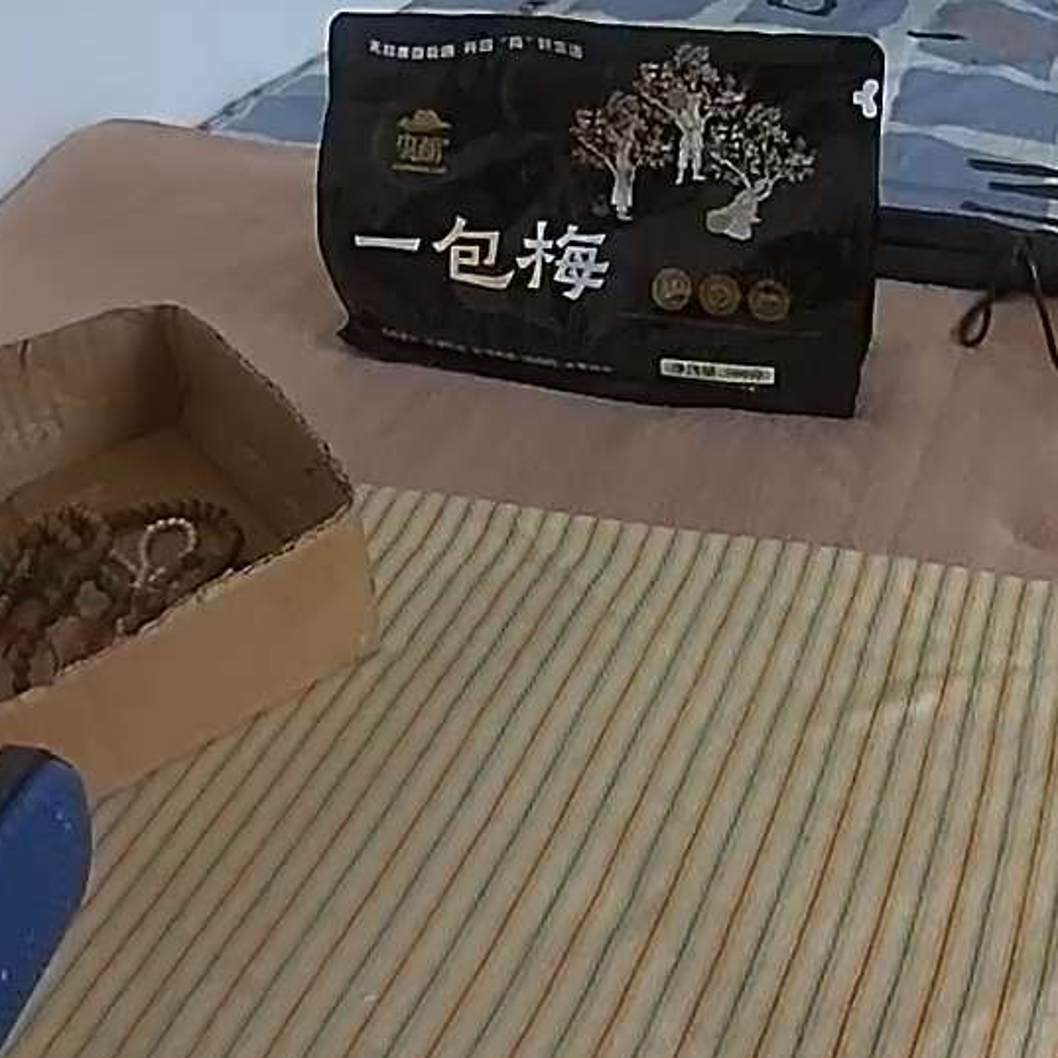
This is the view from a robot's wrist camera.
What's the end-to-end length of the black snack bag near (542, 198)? 23.3 centimetres
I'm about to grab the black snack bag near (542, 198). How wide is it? 15.0 centimetres
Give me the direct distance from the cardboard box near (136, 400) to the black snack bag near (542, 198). 18.4 centimetres
